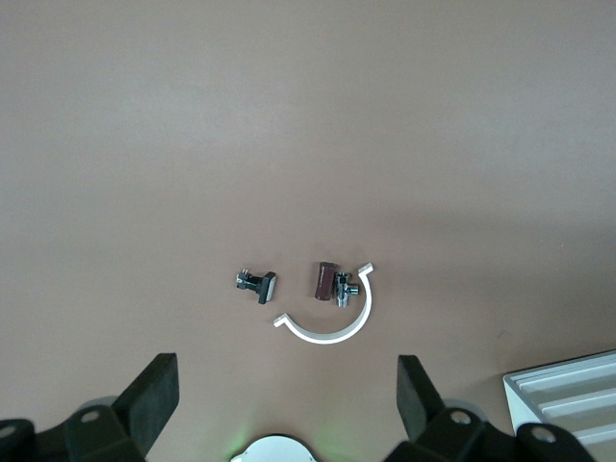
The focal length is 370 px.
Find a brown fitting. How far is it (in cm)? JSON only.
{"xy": [325, 281], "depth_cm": 62.9}
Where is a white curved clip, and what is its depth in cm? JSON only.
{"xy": [337, 338], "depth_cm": 65.8}
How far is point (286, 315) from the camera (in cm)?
66.1
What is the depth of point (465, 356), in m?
0.676
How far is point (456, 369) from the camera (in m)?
0.681
